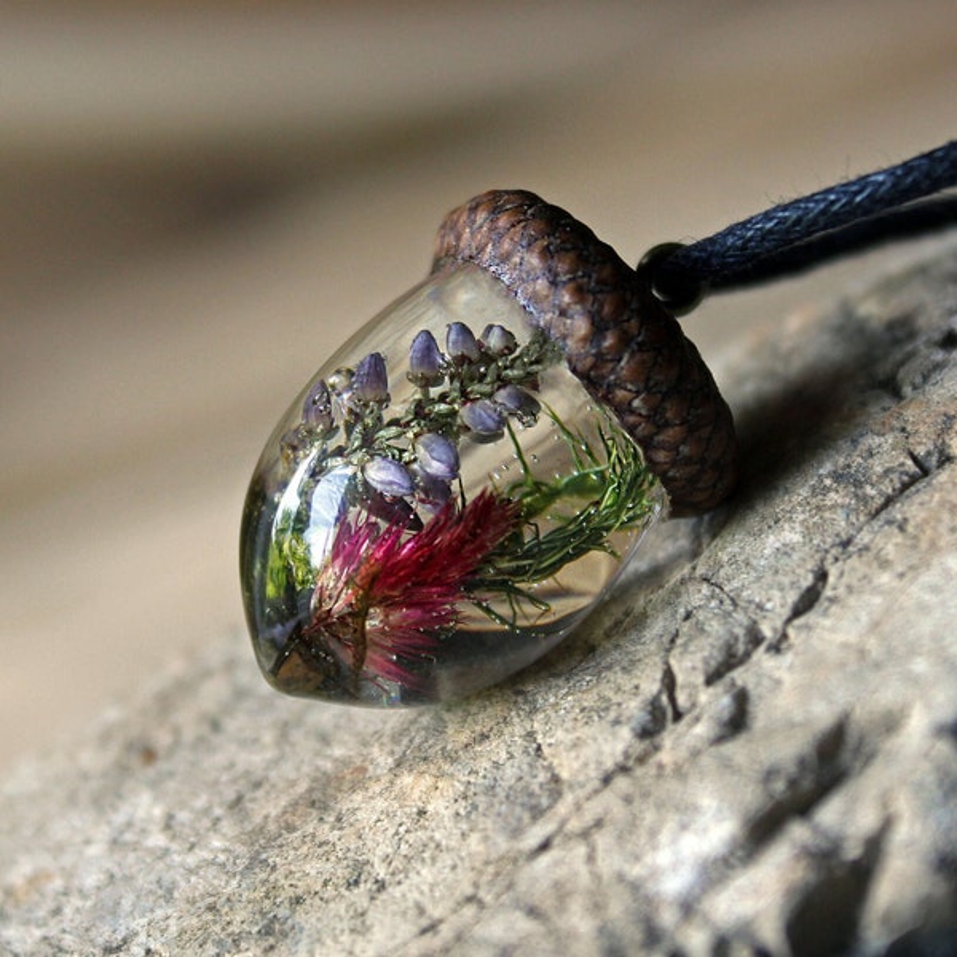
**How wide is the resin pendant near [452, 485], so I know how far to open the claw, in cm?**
1.9

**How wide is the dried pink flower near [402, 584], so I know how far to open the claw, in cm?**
0.7

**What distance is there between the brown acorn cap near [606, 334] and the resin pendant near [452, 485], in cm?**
1.1

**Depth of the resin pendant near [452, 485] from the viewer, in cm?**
10.2

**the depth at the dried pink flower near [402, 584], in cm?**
10.2

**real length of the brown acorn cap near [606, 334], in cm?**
2.0

